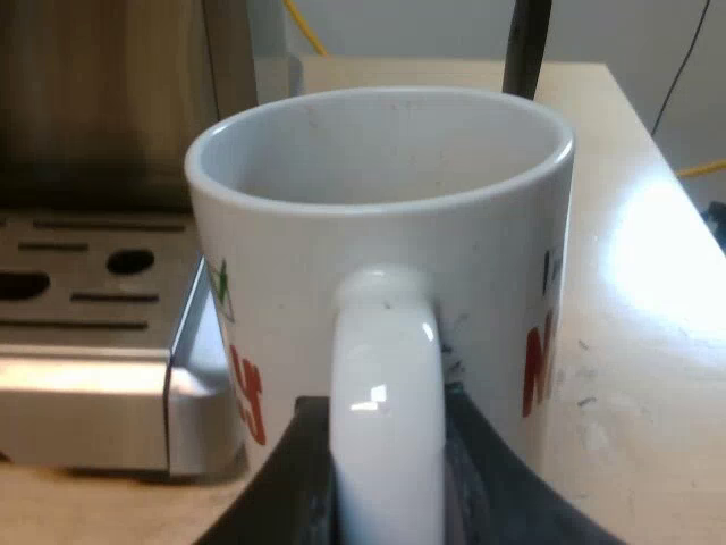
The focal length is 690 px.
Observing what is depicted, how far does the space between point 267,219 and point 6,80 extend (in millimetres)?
250

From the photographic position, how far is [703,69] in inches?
38.15

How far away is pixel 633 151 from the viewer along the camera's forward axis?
505 millimetres

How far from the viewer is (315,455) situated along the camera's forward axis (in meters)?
0.087

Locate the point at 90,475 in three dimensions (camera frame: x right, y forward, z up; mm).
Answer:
(-113, 279, -76)

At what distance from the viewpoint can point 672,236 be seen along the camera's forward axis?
0.426 m

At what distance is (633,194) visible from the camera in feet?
1.514

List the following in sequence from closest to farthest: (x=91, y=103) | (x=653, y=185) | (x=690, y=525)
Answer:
(x=690, y=525)
(x=91, y=103)
(x=653, y=185)

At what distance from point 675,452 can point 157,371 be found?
0.219 m

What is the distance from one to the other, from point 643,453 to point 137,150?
269mm

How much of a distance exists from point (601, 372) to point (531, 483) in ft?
0.903

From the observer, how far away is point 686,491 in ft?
0.944

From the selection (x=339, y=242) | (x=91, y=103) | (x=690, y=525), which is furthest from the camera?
(x=91, y=103)

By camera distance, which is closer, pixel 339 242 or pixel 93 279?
pixel 339 242

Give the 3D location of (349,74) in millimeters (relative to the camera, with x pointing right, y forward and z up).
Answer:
(-20, 586, 178)

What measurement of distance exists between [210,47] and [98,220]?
0.094 m

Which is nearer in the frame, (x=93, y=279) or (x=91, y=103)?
(x=93, y=279)

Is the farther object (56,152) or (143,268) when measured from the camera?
(56,152)

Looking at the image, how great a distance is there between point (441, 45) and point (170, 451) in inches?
36.02

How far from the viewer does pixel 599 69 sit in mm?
611

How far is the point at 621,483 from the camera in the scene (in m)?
0.289

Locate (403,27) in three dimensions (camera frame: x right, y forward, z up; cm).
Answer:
(4.5, 103.1, 38.1)

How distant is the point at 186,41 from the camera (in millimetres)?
299
